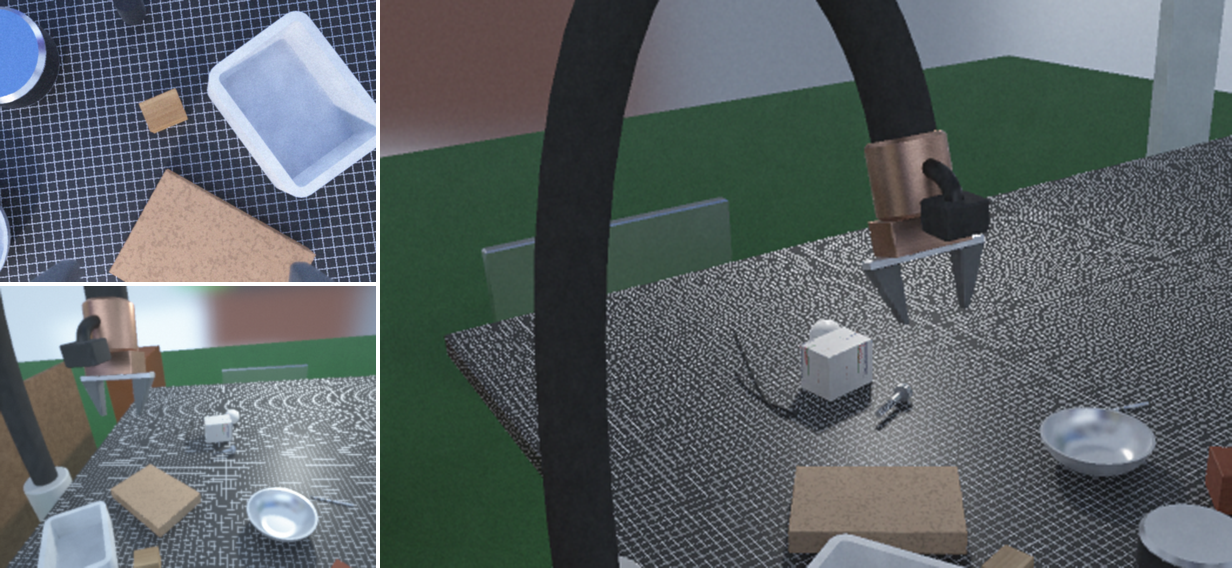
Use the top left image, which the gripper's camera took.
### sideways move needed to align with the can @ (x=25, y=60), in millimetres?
left by 136

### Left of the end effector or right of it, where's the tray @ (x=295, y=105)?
right

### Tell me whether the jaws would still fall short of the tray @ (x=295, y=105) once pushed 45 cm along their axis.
no

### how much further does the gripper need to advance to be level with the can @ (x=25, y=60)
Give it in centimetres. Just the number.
20.6

